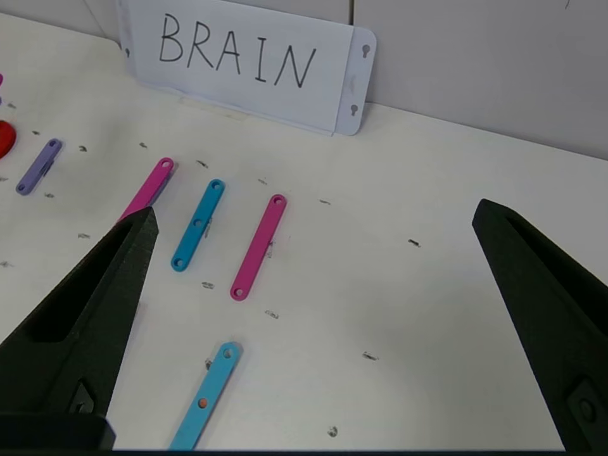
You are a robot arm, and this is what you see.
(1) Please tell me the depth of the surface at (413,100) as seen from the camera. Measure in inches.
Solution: It's about 19.5 inches away.
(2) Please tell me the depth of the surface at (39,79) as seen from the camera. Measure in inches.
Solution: It's about 23.5 inches away.
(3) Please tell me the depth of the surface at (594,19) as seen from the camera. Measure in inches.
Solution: It's about 13.9 inches away.
